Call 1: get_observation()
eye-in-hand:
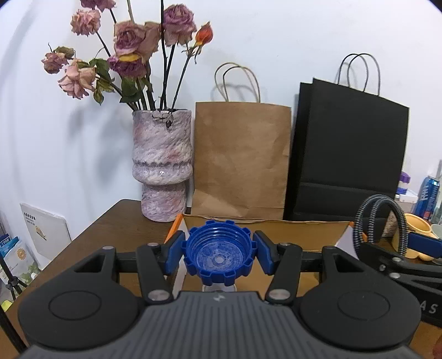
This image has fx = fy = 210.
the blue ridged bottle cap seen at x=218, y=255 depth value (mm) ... 140
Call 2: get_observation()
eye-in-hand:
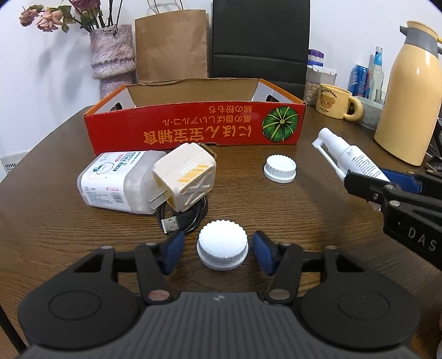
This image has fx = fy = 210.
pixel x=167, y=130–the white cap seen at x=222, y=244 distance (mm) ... 188
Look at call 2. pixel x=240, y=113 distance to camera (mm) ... 272
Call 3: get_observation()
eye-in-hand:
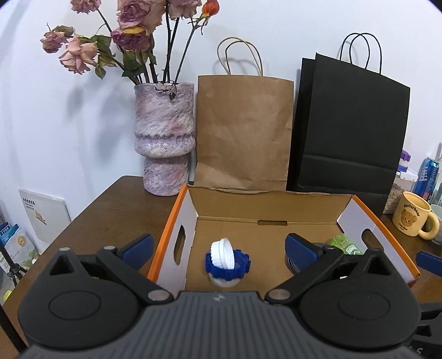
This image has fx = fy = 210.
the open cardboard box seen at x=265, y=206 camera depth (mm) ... 366
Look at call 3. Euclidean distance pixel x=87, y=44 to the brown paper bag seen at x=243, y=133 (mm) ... 353
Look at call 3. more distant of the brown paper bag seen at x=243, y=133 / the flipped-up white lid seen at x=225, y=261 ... brown paper bag
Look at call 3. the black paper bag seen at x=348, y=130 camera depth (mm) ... 340
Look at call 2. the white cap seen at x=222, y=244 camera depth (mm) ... 148
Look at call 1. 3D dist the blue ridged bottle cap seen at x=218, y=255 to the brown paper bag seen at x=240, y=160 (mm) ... 303
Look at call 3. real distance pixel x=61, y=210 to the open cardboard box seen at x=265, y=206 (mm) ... 811
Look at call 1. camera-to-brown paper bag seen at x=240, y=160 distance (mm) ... 423
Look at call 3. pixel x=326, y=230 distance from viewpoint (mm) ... 360
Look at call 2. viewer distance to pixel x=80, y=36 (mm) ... 433
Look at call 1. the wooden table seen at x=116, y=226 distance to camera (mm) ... 410
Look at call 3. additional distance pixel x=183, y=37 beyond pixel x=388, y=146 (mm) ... 60
